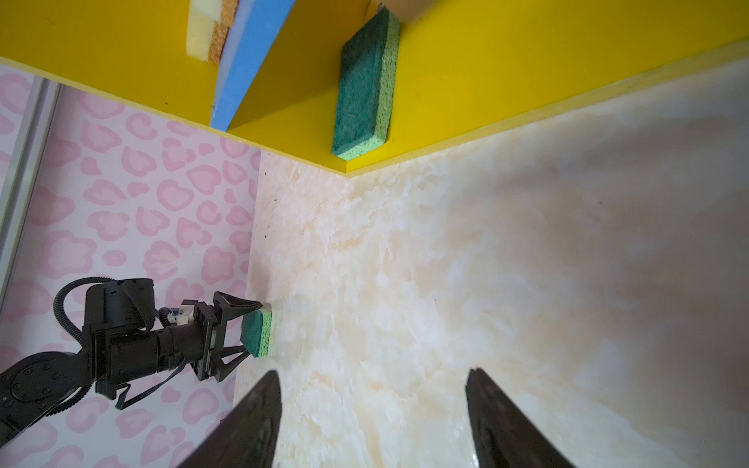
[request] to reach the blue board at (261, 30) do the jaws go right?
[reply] No.
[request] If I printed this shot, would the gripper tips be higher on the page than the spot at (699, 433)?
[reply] Yes.
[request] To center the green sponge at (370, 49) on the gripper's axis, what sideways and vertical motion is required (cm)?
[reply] Right 0.2 centimetres, up 12.2 centimetres.
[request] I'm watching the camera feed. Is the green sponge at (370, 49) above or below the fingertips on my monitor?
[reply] Above.
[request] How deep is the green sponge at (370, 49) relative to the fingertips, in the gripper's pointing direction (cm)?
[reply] Roughly 22.6 centimetres.
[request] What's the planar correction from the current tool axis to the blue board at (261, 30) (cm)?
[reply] Left 4.4 centimetres, up 11.0 centimetres.
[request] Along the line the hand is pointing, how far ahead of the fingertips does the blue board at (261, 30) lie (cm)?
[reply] Roughly 7.2 centimetres.
